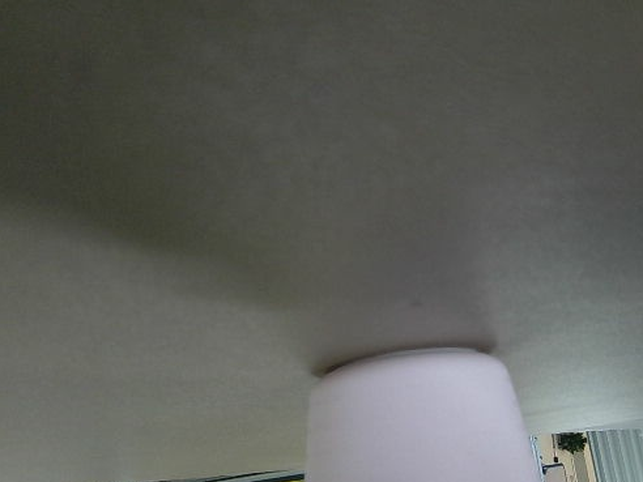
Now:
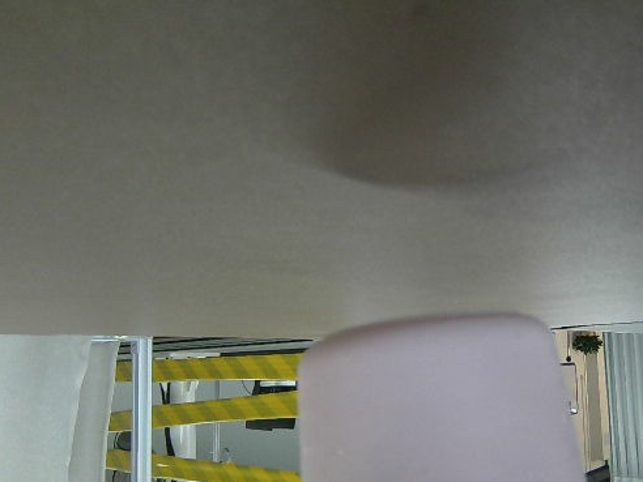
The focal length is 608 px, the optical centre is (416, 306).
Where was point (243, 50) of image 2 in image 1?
[306, 326]
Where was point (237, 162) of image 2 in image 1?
[280, 369]
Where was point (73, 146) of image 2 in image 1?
[167, 374]
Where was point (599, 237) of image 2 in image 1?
[555, 376]
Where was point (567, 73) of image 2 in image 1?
[508, 313]
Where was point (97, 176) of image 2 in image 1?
[173, 386]
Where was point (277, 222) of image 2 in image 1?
[297, 395]
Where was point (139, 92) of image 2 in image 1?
[230, 347]
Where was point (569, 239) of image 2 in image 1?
[531, 379]
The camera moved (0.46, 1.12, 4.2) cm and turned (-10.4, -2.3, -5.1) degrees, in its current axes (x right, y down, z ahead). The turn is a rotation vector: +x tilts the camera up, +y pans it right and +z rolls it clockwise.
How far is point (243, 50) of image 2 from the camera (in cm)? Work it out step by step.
Same point in image 1: (306, 326)
Lens distortion: small
Corrected for the turn = (306, 326) rotated by (10.4, 2.3, 5.1) degrees = (334, 206)
Disparity in y = 206 - 50 = 156 px
Pixels from centre = 206 - 306 = -100 px
Depth = (focal length * move down - pixels from centre * move ahead) / disparity = (608 * 1.12 - (-100) * 4.2) / 156 = (680.96 - (-420)) / 156 = 1100.96 / 156 = 7.1 cm
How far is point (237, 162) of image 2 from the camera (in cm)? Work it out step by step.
Same point in image 1: (280, 369)
Lens distortion: small
Corrected for the turn = (280, 369) rotated by (10.4, 2.3, 5.1) degrees = (305, 247)
Disparity in y = 247 - 162 = 85 px
Pixels from centre = 247 - 306 = -59 px
Depth = (focal length * move down - pixels from centre * move ahead) / disparity = (608 * 1.12 - (-59) * 4.2) / 85 = (680.96 - (-247.8)) / 85 = 928.76 / 85 = 10.9 cm
